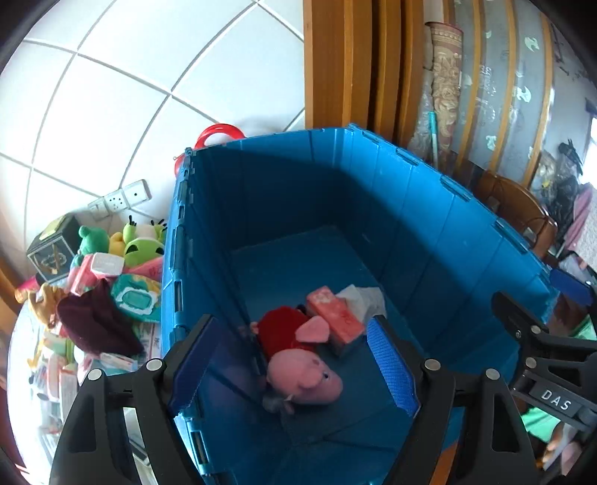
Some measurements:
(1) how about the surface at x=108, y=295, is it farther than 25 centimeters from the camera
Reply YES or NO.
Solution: YES
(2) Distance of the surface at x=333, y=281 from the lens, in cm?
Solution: 54.0 centimeters
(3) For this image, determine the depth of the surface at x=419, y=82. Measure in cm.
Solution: 63.4 centimeters
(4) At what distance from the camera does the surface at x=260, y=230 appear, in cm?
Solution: 61.1 centimeters
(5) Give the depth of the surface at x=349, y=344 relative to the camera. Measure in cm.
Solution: 36.1 centimeters
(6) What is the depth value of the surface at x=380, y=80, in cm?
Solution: 59.9 centimeters
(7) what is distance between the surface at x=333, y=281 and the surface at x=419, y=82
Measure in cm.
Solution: 87.5 centimeters
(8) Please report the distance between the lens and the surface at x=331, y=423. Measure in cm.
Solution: 31.5 centimeters
